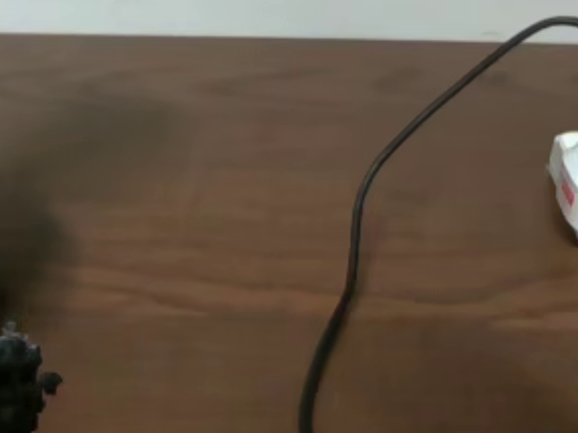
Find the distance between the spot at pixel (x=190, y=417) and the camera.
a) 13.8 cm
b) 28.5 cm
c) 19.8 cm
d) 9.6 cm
b) 28.5 cm
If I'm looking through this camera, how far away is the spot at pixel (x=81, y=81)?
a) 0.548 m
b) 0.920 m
a) 0.548 m
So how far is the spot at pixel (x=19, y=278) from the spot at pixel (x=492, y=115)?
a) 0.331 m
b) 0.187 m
a) 0.331 m
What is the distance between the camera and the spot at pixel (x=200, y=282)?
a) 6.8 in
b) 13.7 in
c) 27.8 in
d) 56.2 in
b) 13.7 in
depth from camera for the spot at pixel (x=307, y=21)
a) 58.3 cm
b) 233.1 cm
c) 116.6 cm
a) 58.3 cm
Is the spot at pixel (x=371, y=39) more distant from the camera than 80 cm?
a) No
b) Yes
a) No
